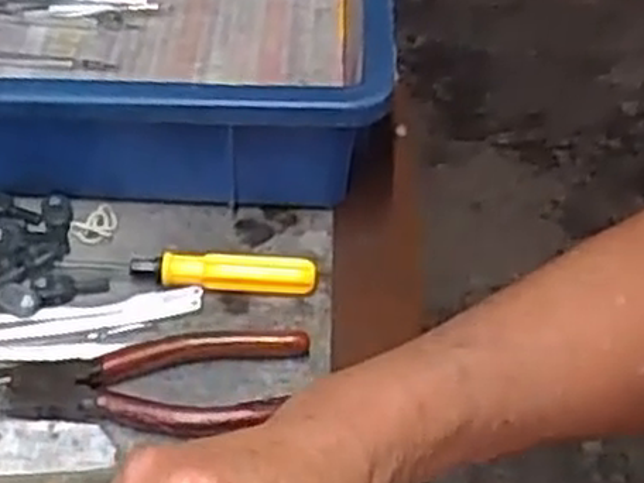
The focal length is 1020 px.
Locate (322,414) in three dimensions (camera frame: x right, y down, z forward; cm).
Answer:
(-0.1, 5.5, 32.2)

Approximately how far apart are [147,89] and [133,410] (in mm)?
140

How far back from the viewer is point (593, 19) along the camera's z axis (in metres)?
1.70

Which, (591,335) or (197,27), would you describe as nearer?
(591,335)

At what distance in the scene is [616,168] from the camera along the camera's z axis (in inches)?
58.52

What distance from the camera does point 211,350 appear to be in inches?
16.66

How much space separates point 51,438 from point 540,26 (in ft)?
4.67

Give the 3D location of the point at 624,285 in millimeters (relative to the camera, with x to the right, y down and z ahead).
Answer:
(103, 16, 369)

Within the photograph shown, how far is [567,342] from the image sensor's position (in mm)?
360

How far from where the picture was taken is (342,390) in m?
0.33

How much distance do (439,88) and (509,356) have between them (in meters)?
1.29

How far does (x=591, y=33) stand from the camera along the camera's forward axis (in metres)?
1.68

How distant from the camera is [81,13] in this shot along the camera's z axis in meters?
0.61

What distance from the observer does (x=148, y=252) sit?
47.5cm

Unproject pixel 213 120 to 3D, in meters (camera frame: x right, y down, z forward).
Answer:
(-0.048, -0.052, 0.440)

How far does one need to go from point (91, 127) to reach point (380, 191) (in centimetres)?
15.1

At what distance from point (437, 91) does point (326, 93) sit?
119.1 centimetres

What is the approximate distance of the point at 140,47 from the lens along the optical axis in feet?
1.92

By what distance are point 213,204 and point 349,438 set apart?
0.21 metres
